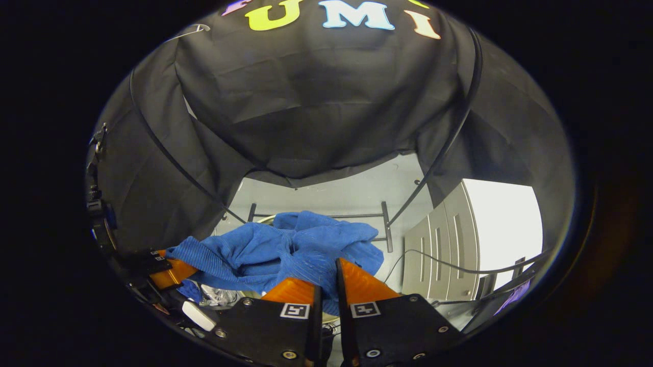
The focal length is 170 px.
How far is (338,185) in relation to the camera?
1.08 meters

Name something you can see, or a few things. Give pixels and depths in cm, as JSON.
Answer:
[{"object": "black rack bar", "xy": [357, 216], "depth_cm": 93.4}]

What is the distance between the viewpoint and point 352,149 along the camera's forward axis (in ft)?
3.37

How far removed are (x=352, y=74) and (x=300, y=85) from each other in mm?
273

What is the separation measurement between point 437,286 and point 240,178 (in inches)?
52.75

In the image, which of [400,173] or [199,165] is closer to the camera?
[199,165]

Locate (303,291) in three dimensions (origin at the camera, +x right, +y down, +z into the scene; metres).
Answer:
(-0.017, 0.086, 0.095)

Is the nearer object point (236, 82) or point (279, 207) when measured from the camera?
point (236, 82)

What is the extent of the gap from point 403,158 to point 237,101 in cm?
126.5

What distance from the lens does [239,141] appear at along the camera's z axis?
911 millimetres

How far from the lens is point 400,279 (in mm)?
685

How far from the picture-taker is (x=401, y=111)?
2.695 feet

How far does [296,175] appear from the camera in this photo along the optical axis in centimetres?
108.1

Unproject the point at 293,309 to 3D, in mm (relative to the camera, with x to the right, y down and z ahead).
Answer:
(-20, 82, 69)

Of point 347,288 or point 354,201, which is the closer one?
point 347,288

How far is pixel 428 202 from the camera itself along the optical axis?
37.95 inches

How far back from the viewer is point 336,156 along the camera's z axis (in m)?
1.05

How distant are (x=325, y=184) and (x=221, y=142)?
799mm
